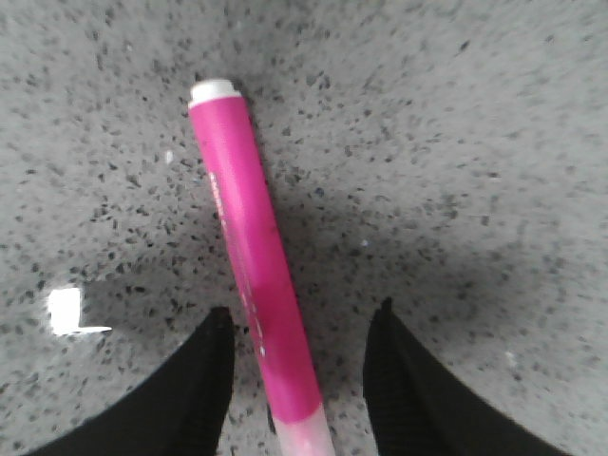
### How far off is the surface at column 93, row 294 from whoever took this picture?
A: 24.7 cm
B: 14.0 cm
B

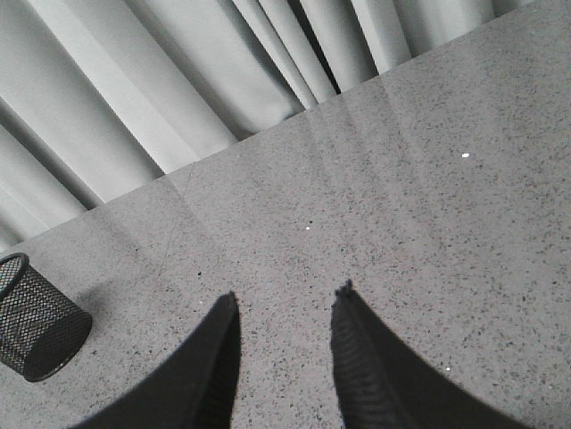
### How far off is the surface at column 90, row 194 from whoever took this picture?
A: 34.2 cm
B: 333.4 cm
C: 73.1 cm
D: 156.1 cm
C

